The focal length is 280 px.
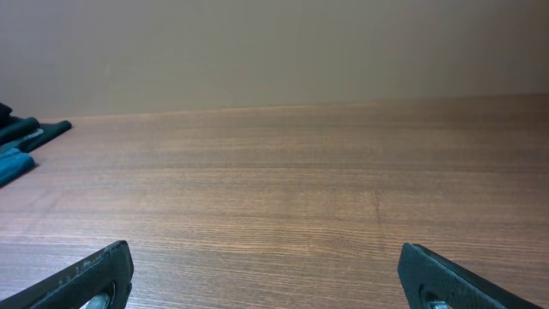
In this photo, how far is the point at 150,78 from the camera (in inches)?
23.84

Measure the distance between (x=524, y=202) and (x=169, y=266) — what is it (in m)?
0.39

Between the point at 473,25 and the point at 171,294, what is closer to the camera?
the point at 171,294

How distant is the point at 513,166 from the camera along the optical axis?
0.36 m

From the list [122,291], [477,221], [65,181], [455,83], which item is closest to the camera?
[122,291]

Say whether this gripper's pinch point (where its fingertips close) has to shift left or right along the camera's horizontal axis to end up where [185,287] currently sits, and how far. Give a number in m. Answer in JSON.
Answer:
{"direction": "left", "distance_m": 0.081}

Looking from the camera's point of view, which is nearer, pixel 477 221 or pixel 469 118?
pixel 477 221

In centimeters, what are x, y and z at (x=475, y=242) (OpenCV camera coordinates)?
(19.9, 8.6, 26.8)

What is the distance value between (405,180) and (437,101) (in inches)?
10.69

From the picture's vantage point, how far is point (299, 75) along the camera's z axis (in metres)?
0.56

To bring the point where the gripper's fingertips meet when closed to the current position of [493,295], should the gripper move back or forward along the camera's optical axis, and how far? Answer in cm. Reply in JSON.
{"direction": "back", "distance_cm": 3.5}

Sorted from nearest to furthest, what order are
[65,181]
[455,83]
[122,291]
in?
1. [122,291]
2. [65,181]
3. [455,83]

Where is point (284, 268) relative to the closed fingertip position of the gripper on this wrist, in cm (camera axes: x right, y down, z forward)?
(1.2, 7.5, 17.3)

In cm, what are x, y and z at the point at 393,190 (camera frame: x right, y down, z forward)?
(15.0, 4.6, 34.2)

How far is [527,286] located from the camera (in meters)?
0.23

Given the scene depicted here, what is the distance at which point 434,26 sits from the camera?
0.48m

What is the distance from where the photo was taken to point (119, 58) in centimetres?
58.6

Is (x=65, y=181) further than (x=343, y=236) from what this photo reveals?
Yes

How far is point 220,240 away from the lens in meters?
0.30

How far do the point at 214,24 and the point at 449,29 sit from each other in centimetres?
42.3

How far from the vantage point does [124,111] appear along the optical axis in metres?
0.66

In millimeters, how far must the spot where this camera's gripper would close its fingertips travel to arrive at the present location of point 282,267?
190

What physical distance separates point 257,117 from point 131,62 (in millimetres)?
297

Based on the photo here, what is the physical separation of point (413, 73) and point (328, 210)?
1.213ft

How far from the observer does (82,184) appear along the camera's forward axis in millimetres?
426

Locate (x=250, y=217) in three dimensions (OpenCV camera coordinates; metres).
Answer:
(-0.026, 0.076, 0.330)

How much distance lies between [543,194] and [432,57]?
0.994 ft
